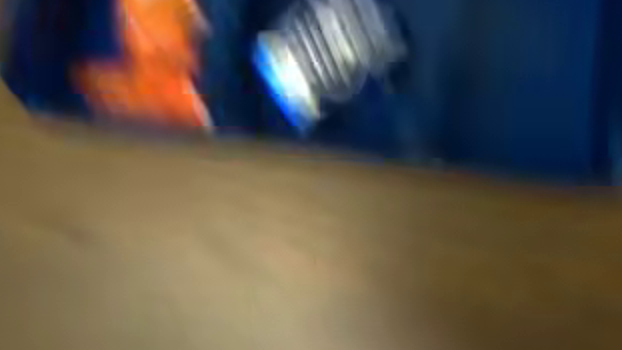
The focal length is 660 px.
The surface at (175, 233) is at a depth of 14 in.
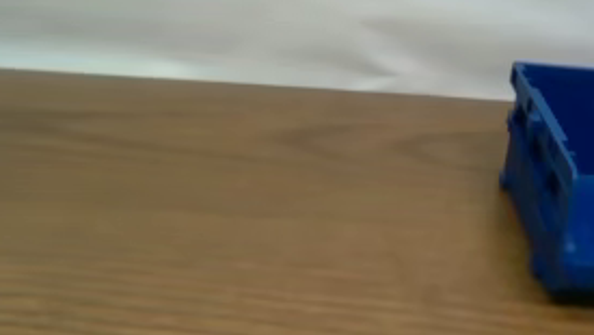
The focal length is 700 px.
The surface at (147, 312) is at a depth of 14 in.
